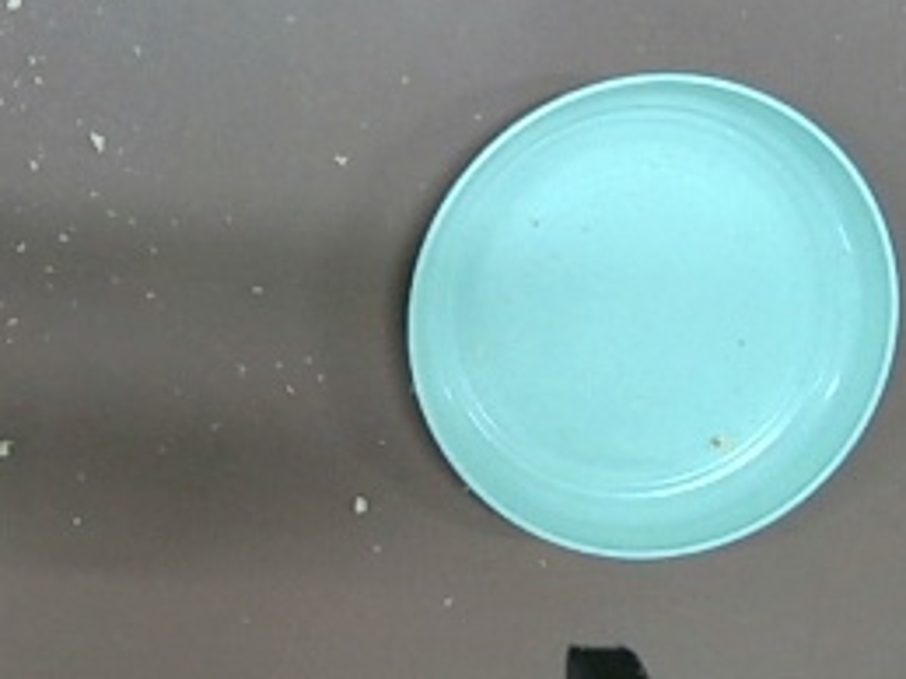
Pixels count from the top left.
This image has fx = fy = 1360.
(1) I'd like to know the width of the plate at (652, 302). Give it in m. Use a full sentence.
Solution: For the plate at (652, 302), the width is 0.198 metres.
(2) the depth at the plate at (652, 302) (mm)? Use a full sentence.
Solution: Relative to the camera, the plate at (652, 302) sits at a depth of 554 millimetres.
